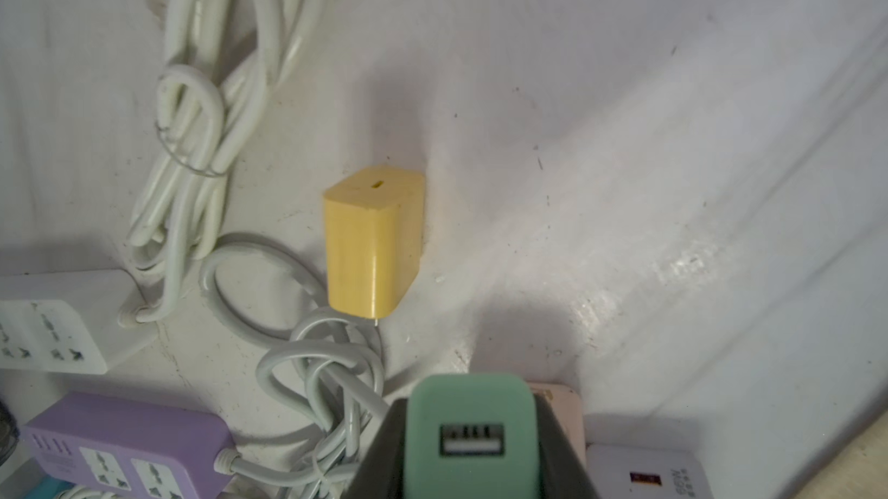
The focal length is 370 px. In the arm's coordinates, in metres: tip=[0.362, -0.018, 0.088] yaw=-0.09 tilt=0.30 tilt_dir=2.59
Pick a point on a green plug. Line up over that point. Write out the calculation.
Green plug: pixel (473, 488)
Going straight down, the gripper lands at: (513, 279)
Offset right in the image ~ 0.007 m (measured in the arm's xy plane; from this camera angle, the point appears left of the landing spot)
Offset up in the image ~ 0.009 m (measured in the arm's xy plane; from this camera angle, the point appears below the landing spot)
Image right, in the arm's axes = (cos(yaw), sin(yaw)) = (cos(-0.09), sin(-0.09)) = (0.996, -0.090)
Image up, in the arm's axes = (-sin(yaw), cos(yaw)) = (0.090, 0.996)
Move = offset right * image right + offset up * image up = 0.007 * (0.996, -0.090) + 0.009 * (0.090, 0.996) = (0.008, 0.008) m
Target = tip + move = (0.362, -0.018) + (0.008, 0.008) = (0.370, -0.010) m
Distance to move = sqrt(0.008**2 + 0.008**2) = 0.011 m
Lined up before the move (within 0.02 m)? 0.011 < 0.02, so yes
